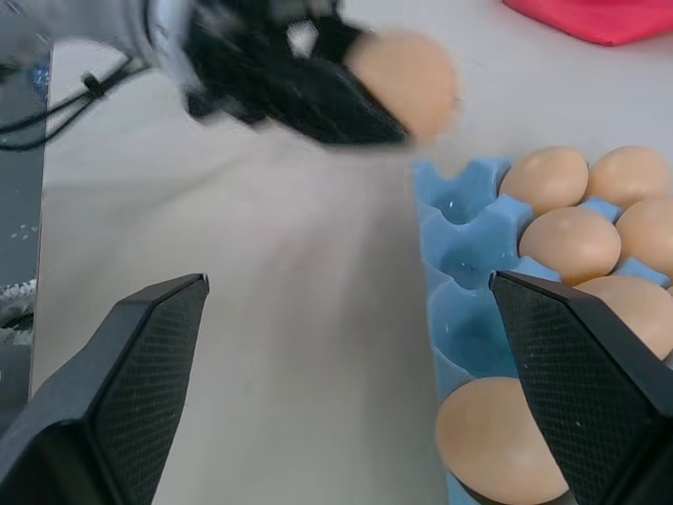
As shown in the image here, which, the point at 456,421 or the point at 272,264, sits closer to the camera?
the point at 456,421

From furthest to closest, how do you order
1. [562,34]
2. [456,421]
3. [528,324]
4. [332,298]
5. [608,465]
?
[562,34]
[332,298]
[456,421]
[528,324]
[608,465]

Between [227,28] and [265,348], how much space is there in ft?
0.467

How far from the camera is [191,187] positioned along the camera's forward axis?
0.947 ft

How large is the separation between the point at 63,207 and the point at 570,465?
0.312 meters

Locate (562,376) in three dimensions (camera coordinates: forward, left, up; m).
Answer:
(0.073, -0.041, -0.022)

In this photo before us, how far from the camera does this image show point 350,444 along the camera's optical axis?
0.174 m

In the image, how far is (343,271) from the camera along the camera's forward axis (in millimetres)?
235

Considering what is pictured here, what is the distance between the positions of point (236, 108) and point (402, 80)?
7.2 centimetres

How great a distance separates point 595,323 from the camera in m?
0.069

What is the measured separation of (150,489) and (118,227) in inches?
9.13

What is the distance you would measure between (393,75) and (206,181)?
0.612 ft

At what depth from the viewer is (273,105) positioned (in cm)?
15.5

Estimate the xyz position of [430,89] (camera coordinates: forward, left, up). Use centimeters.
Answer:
(14.0, -3.4, 5.5)

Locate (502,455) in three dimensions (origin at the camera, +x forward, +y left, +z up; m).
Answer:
(0.122, -0.051, -0.060)

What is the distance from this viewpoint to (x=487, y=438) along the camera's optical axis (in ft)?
0.413

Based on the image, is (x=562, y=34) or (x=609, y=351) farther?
(x=562, y=34)

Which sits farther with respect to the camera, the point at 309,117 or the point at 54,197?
the point at 54,197

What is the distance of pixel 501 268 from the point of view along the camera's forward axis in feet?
0.688

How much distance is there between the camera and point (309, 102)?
0.145 m

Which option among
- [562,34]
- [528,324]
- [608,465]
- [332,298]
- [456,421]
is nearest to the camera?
[608,465]

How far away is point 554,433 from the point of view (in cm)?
7.6

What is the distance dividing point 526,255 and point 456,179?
0.071 m
